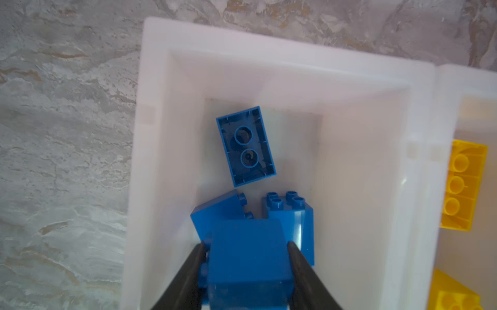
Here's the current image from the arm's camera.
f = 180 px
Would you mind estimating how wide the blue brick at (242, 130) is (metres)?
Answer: Around 0.031 metres across.
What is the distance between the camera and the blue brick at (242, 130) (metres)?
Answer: The camera is 0.125 metres from the blue brick at (242, 130).
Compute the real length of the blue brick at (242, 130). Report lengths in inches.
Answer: Roughly 1.8 inches.
